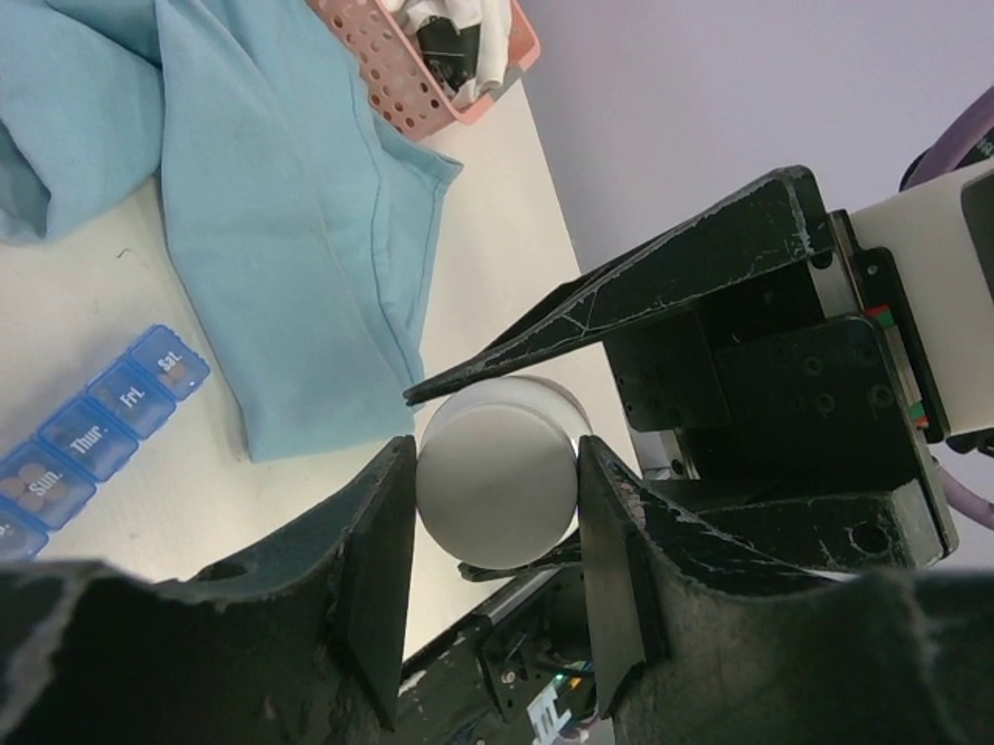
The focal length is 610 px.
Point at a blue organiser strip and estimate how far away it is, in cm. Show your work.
Pixel: (84, 443)
Endpoints: (56, 414), (114, 473)
Apparent size = √((114 - 56)² + (473 - 414)²) = 83 px
Real size ≈ 3.8 cm
Distance = focal length × real size / apparent size = 610 × 3.8 / 83 = 27.9 cm
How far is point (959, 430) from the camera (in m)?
0.145
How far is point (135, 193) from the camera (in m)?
0.357
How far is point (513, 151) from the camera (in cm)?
68.3
